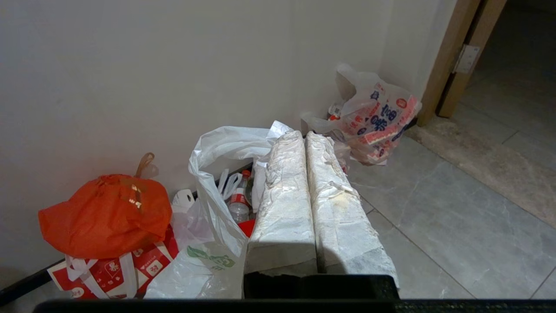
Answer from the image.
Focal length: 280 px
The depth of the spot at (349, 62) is ninety-nine centimetres.
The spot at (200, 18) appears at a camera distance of sixty-two centimetres.
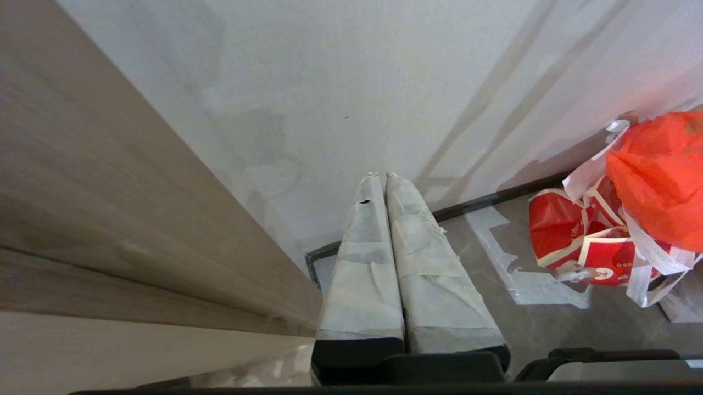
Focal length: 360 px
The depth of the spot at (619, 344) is sixty-six centimetres.
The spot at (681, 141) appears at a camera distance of forty-seven centimetres.
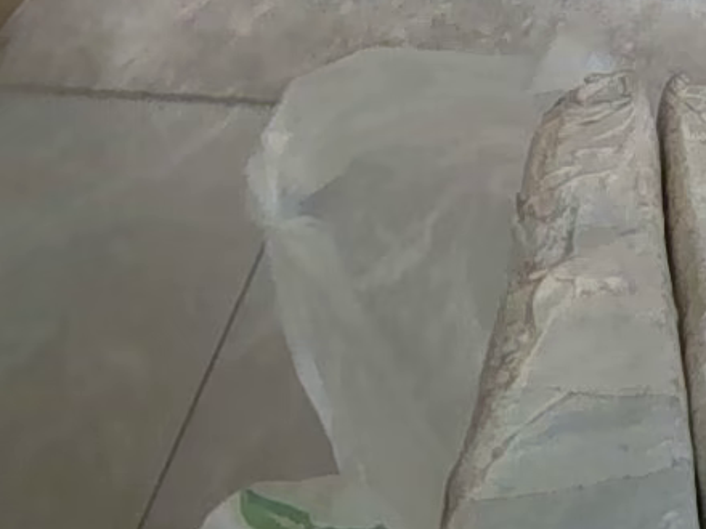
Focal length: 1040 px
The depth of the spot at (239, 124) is one hundred twenty centimetres.
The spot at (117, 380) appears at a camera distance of ninety-nine centimetres.
